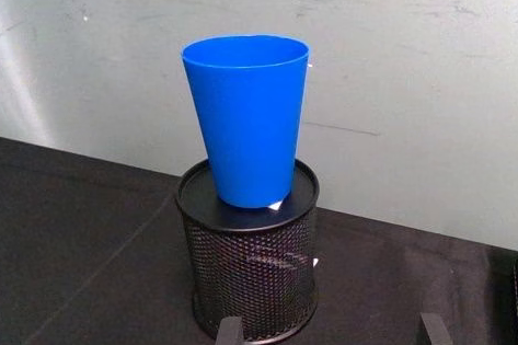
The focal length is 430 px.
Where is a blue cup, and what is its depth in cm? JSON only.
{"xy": [245, 79], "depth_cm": 18.9}
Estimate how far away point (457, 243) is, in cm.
36.1
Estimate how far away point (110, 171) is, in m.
0.450
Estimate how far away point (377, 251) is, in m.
0.352
